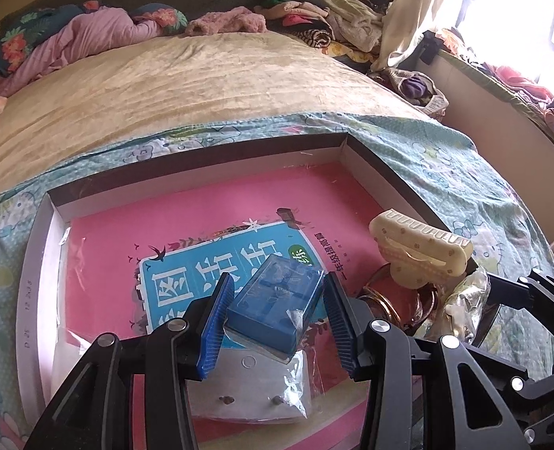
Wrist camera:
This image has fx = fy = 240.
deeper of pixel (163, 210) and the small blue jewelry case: pixel (163, 210)
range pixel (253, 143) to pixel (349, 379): 195 mm
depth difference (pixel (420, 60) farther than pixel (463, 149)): 893 mm
